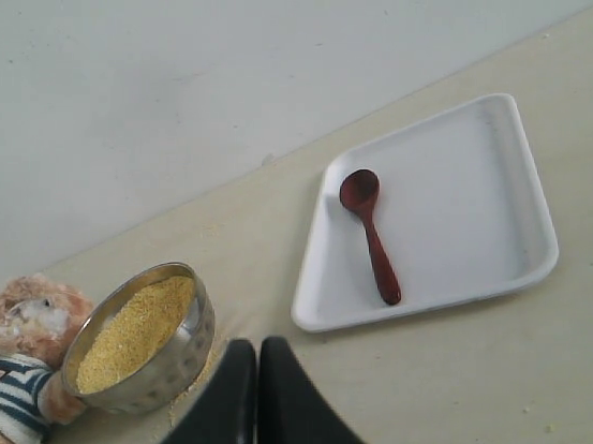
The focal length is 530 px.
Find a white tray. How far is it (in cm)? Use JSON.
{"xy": [462, 220], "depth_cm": 41.7}
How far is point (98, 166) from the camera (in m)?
0.751
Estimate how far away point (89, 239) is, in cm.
84.5
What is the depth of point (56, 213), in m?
0.816
